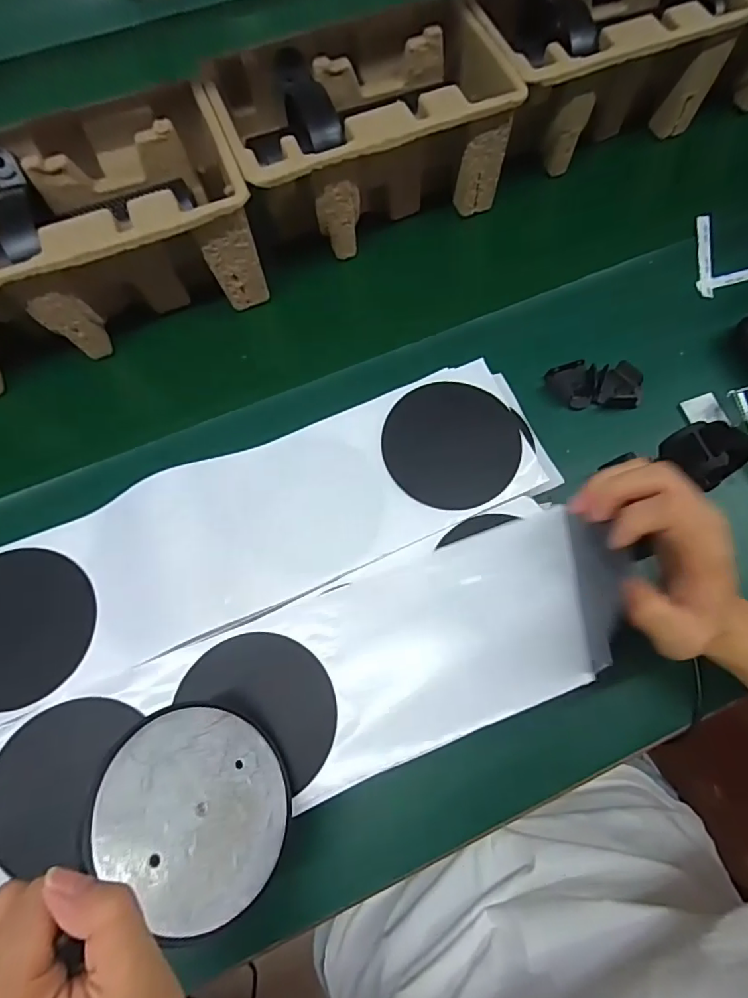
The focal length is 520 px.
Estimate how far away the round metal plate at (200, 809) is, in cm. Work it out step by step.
Edges: (190, 704), (190, 939)
Real size ≈ 11.3 cm
Size in pixels = 939 - 704 = 235 px
Depth = focal length × real size / size in pixels = 520 × 11.3 / 235 = 25.0 cm
